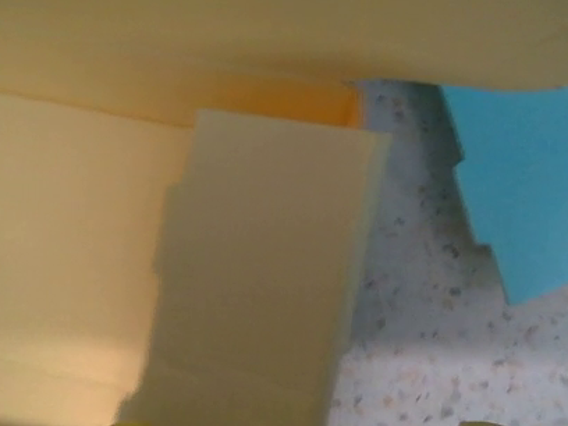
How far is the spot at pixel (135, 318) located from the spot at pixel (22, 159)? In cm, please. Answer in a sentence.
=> The straight-line distance between the spot at pixel (135, 318) and the spot at pixel (22, 159) is 5.2 centimeters.
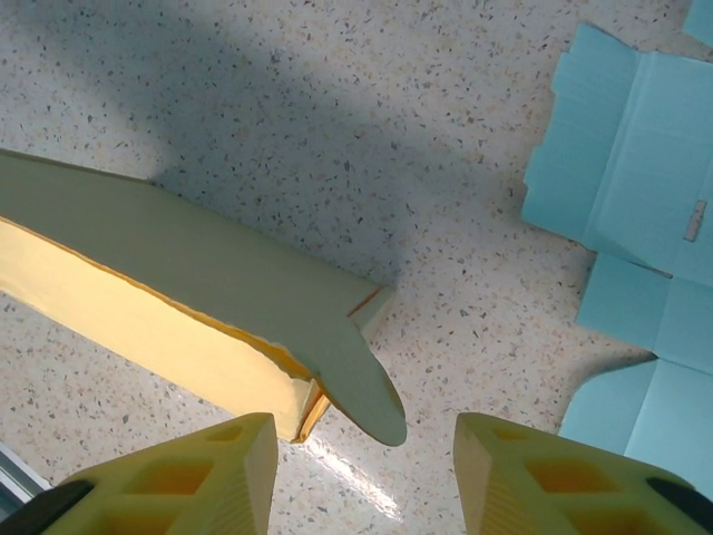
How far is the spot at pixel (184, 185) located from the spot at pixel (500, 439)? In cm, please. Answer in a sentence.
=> The straight-line distance between the spot at pixel (184, 185) and the spot at pixel (500, 439) is 22.2 centimeters.
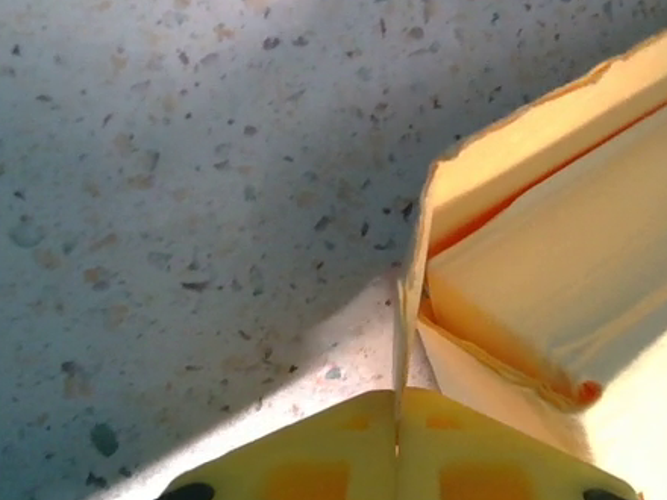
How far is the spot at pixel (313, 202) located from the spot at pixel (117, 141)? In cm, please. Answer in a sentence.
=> The straight-line distance between the spot at pixel (313, 202) and the spot at pixel (117, 141) is 3.2 centimeters.
